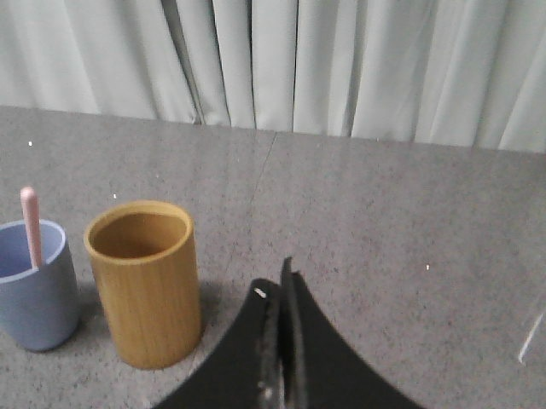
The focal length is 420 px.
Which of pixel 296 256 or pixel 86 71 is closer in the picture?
pixel 296 256

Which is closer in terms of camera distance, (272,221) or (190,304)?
(190,304)

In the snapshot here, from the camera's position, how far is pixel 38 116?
0.82m

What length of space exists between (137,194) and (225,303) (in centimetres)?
24.7

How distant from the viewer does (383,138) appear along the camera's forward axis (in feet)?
2.53

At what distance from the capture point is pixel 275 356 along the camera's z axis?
84 millimetres

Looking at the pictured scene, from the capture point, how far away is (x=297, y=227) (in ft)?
1.80

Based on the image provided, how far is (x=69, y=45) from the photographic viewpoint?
773 mm

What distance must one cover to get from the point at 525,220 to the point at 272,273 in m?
0.36

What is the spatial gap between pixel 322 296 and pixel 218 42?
482mm

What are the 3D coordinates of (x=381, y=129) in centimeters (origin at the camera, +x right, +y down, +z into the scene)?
(20.2, -11.7, 76.4)

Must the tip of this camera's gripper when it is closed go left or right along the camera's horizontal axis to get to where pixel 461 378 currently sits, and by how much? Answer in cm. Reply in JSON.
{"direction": "right", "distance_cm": 16.6}

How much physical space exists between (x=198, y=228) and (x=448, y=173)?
0.41m

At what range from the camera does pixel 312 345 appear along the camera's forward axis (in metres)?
0.08

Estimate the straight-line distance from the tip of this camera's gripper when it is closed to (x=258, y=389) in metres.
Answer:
0.05

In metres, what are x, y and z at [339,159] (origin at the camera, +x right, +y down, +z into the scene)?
(0.115, -0.058, 0.703)

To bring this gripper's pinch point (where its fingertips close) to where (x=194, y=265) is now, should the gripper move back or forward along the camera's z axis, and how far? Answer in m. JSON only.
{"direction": "forward", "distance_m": 0.217}

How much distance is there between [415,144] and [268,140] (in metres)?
0.27

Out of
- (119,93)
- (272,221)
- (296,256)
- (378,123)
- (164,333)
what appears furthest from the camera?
(119,93)

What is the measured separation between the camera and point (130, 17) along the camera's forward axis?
0.73 m

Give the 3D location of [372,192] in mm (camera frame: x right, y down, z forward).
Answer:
(151, -4, 623)

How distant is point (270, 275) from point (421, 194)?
279mm

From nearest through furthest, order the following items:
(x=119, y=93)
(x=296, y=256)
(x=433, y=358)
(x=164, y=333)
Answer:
(x=164, y=333) < (x=433, y=358) < (x=296, y=256) < (x=119, y=93)

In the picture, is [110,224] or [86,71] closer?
[110,224]

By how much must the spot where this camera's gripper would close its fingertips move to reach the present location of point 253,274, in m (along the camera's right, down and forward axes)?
(-0.022, 0.059, 0.358)

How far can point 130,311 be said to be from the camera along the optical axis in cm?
32.2

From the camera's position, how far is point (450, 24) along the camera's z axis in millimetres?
655
